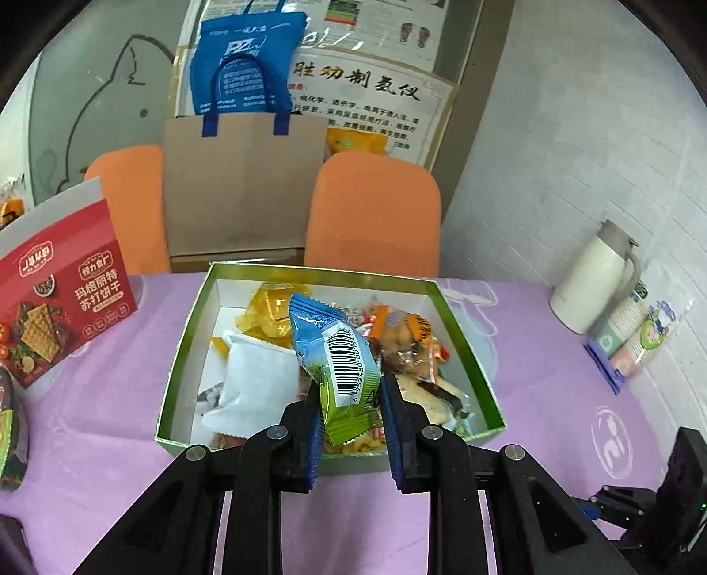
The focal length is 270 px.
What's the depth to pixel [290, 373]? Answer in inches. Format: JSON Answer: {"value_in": 7.9}
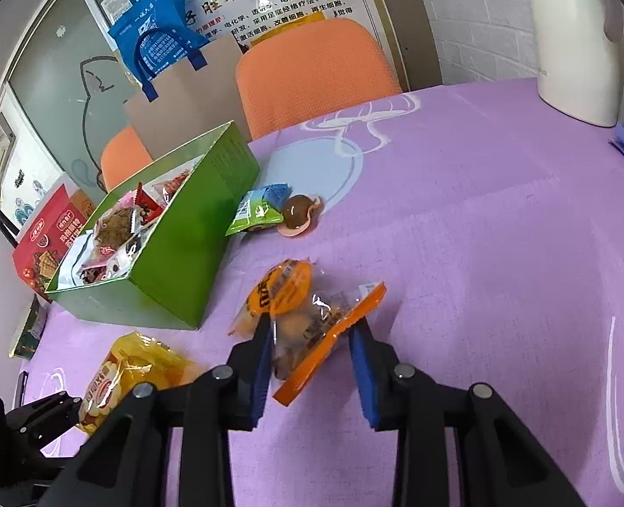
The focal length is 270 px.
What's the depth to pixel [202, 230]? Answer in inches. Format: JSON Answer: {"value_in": 7.8}
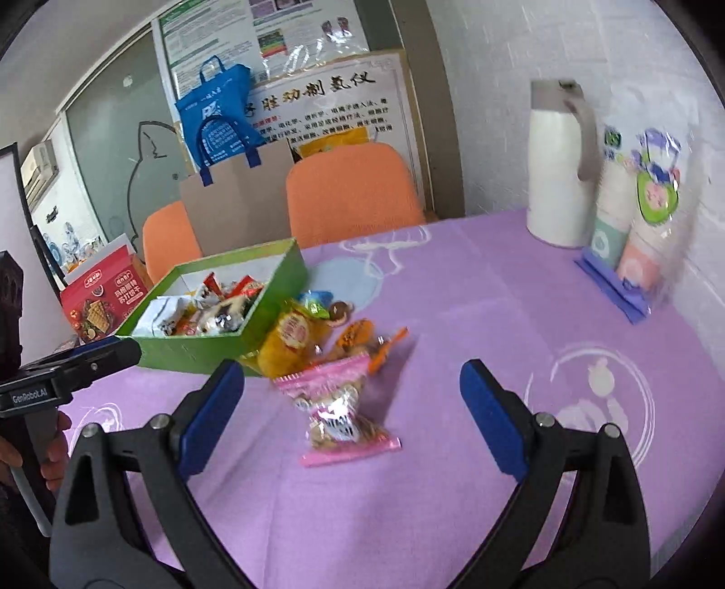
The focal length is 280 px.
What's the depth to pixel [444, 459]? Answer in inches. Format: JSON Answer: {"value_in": 6.9}
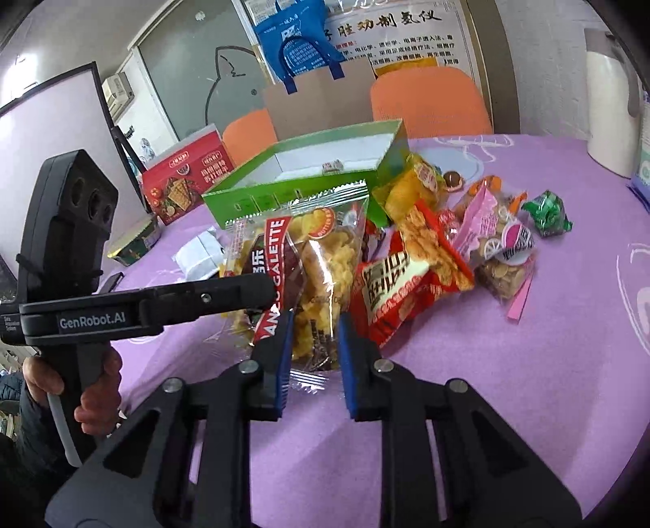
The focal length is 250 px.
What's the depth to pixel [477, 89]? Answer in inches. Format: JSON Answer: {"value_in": 19.4}
